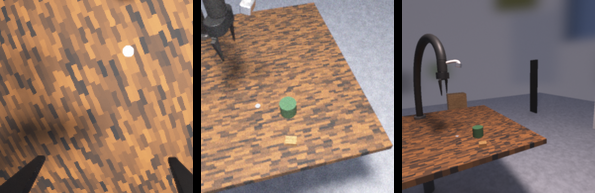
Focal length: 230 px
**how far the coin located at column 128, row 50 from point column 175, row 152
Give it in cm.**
22.0

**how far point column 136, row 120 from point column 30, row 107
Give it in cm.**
19.9

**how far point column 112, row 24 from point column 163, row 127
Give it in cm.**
20.8

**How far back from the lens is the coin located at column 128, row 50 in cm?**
37.9

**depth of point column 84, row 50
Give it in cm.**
38.7

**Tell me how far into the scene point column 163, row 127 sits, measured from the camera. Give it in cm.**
41.3

